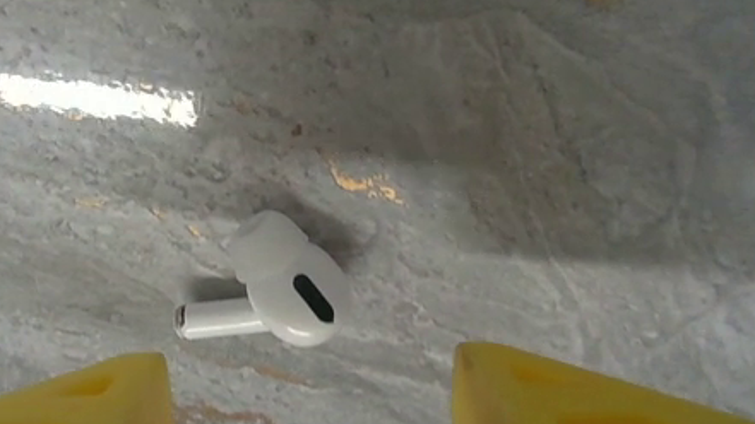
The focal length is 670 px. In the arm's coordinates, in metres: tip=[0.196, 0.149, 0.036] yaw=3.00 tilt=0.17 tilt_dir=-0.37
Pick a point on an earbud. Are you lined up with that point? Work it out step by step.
Earbud: pixel (298, 291)
Where the gripper would land: (324, 316)
Error right in the image: about -0.005 m
Error up in the image: about 0.003 m
Image right, in the arm's axes = (cos(yaw), sin(yaw)) = (cos(3.00), sin(3.00)) = (-0.990, 0.141)
Image up, in the arm's axes = (-sin(yaw), cos(yaw)) = (-0.141, -0.990)
Move = error right * image right + error up * image up = -0.005 * (-0.990, 0.141) + 0.003 * (-0.141, -0.990) = (0.005, -0.004) m
New position = tip + move = (0.196, 0.149) + (0.005, -0.004) = (0.201, 0.145) m
Distance to move = sqrt(0.005^2 + (-0.004)^2) = 0.006 m
Lined up (within 0.02 m)? 0.006 < 0.02, so yes
